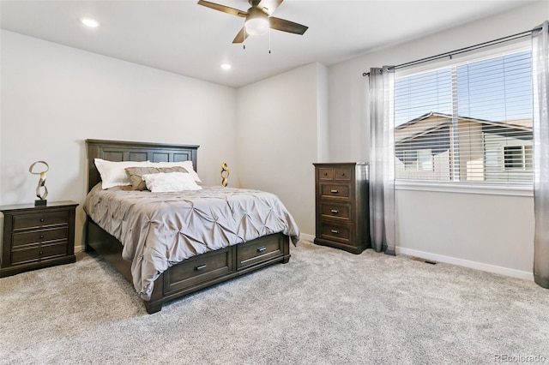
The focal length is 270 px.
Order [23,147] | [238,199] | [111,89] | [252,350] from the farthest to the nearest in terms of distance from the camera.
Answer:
[111,89] > [23,147] > [238,199] > [252,350]

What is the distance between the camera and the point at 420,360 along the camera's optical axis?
4.79 feet

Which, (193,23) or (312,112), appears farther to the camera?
(312,112)

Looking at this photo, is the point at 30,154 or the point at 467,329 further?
the point at 30,154

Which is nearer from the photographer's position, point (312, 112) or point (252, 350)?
point (252, 350)

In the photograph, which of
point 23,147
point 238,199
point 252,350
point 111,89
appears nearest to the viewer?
point 252,350

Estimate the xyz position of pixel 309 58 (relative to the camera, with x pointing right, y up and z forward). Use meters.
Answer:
(0.50, 1.79, 3.83)

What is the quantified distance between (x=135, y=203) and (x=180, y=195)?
1.61 feet

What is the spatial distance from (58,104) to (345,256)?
4041mm

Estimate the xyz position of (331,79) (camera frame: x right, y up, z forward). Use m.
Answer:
(0.88, 1.59, 4.09)

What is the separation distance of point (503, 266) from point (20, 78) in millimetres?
5696

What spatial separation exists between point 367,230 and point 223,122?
321 centimetres

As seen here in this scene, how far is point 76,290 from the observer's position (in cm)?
232

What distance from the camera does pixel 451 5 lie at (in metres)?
2.57

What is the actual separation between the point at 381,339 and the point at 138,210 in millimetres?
1972

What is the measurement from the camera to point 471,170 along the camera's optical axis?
115 inches

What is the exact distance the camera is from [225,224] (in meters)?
2.37

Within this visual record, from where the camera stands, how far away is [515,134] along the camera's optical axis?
265cm

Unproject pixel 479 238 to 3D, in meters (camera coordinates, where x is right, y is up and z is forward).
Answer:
(2.19, -0.60, 2.83)

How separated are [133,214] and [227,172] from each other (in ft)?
8.54

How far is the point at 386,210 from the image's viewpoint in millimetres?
3348

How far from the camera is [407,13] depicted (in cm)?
271

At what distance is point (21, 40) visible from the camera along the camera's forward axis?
3100mm
